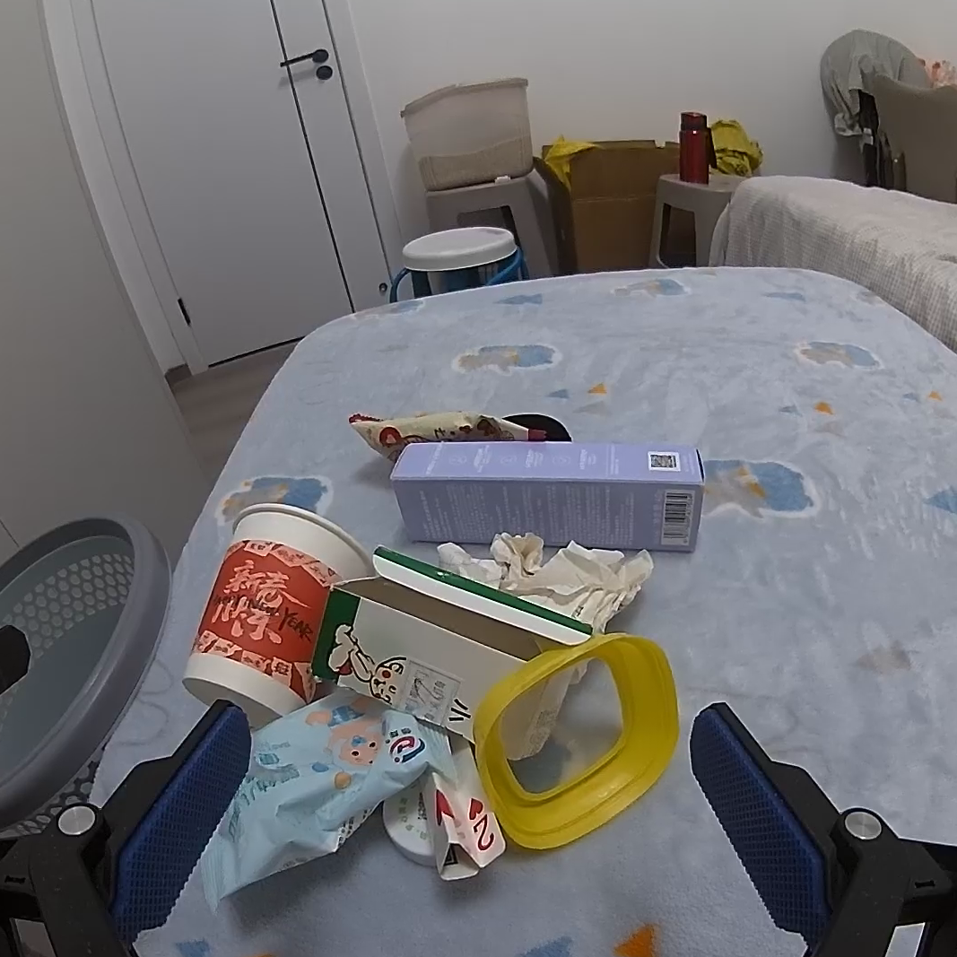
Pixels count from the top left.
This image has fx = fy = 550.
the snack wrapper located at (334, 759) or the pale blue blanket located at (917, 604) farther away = the pale blue blanket
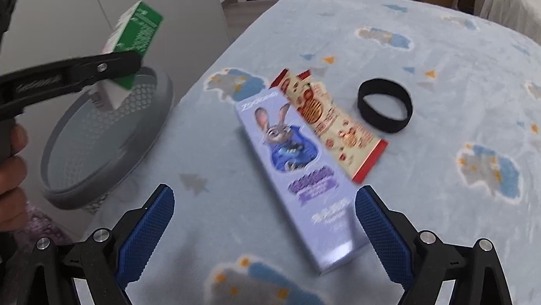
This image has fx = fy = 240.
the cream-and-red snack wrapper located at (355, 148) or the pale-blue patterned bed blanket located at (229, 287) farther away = the cream-and-red snack wrapper
